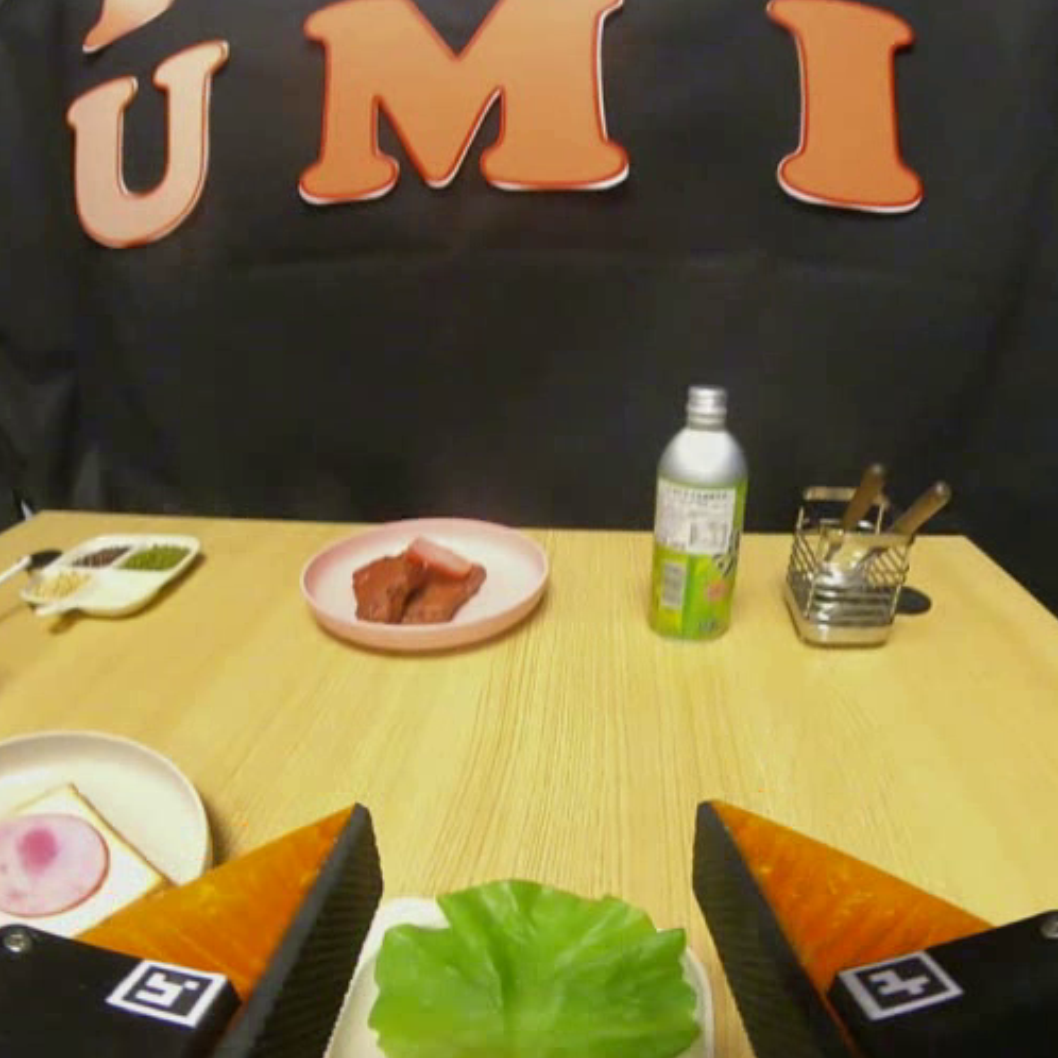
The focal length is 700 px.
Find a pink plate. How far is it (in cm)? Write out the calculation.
Location: (506, 553)
Edge pixels: (302, 585), (544, 585)
Apparent size = 544 - 302 = 242 px
Actual size ≈ 20.0 cm
Distance from the camera = focal length × actual size / apparent size = 700 × 20.0 / 242 = 57.9 cm
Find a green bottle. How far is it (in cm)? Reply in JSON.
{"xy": [704, 457], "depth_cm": 42.9}
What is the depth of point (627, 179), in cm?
61.8
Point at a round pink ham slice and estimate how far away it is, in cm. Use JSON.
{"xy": [43, 850], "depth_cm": 22.4}
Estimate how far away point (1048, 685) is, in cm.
36.8
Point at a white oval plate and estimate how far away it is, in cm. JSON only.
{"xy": [147, 797], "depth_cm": 29.2}
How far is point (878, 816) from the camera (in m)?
0.289
